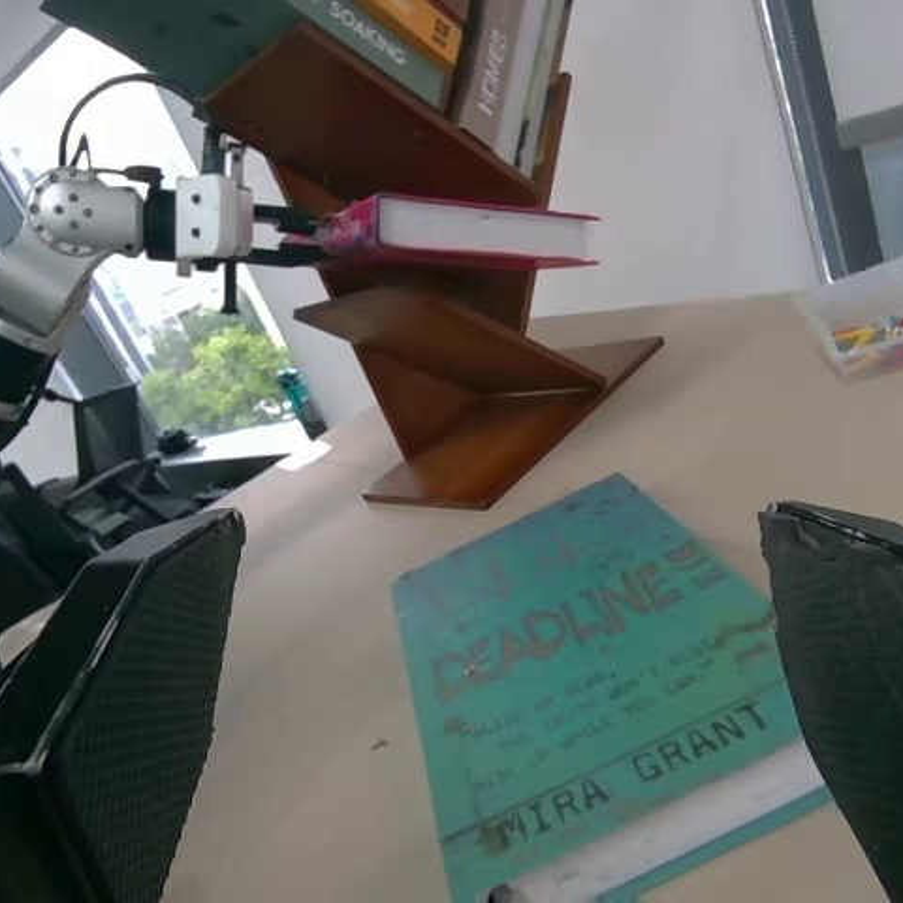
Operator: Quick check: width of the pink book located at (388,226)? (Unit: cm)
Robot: around 4 cm
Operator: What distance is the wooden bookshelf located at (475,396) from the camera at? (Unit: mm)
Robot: around 773 mm
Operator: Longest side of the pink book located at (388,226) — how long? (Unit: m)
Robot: around 0.19 m
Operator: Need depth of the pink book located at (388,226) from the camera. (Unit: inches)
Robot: around 18 in
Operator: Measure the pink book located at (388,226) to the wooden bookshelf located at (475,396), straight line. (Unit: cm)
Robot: around 34 cm
